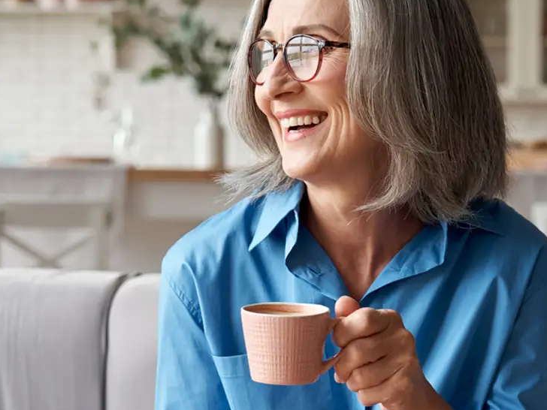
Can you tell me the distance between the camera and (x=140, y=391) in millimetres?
1372

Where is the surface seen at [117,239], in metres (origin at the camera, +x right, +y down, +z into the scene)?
(-0.54, 0.12, 3.37)

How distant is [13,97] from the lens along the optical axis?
18.4 ft

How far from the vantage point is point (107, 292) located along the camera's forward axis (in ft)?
4.79

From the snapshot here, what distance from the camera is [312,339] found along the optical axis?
78 centimetres

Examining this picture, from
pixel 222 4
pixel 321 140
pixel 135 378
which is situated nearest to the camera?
pixel 321 140

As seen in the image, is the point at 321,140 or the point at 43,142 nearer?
the point at 321,140

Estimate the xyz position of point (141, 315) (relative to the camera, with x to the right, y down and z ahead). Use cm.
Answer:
(-19, 16, 141)

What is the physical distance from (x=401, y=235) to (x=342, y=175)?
0.13m

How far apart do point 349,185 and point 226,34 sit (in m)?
4.53

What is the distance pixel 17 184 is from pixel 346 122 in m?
2.55

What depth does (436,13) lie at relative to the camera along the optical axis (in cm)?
96

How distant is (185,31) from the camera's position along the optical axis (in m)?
3.76

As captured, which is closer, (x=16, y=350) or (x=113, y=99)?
(x=16, y=350)

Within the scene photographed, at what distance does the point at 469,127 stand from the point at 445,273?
6.4 inches

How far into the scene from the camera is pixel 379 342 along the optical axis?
800mm

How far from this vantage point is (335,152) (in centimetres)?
98

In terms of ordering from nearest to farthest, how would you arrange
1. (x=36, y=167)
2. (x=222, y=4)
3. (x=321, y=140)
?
(x=321, y=140)
(x=36, y=167)
(x=222, y=4)

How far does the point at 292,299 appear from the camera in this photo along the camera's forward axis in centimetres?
104

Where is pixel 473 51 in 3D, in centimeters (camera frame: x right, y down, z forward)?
(21, -16, 100)

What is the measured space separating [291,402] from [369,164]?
269 mm

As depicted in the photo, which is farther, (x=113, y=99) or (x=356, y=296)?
(x=113, y=99)

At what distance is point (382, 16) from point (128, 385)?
2.29ft
